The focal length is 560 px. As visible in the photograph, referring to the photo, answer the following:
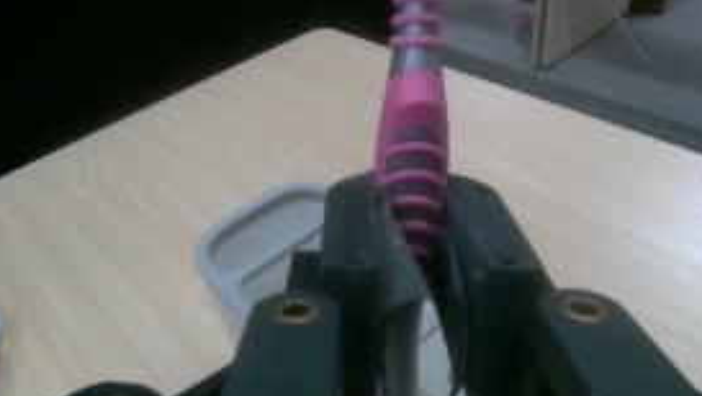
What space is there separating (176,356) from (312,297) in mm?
307

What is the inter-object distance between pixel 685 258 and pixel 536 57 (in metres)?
1.57

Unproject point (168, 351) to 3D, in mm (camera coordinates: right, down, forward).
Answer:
(-115, 96, 355)

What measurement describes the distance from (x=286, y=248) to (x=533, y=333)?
0.19m

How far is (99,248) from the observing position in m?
0.43

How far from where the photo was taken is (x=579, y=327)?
0.07 meters

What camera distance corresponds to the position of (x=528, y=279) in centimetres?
7.5

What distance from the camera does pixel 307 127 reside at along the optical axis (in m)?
0.53

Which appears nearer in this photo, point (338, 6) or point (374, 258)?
point (374, 258)

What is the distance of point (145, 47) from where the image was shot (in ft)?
2.46

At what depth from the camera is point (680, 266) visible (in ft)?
1.18

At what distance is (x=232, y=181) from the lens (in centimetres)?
48.0

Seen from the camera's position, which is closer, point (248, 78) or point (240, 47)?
point (248, 78)

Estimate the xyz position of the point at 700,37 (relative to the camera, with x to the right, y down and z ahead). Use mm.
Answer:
(1173, -540, 1841)

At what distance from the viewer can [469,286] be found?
0.08 metres

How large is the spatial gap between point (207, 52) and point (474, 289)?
81.0 cm

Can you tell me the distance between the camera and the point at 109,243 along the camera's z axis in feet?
1.43

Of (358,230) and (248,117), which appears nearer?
(358,230)

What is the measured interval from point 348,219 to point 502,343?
0.03 m

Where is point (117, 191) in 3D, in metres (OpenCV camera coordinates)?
(-0.204, -0.006, 0.487)

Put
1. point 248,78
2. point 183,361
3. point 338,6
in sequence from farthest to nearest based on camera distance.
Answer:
point 338,6, point 248,78, point 183,361

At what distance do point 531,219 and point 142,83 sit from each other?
57.2 centimetres

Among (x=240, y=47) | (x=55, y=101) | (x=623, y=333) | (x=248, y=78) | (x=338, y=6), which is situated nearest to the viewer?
(x=623, y=333)
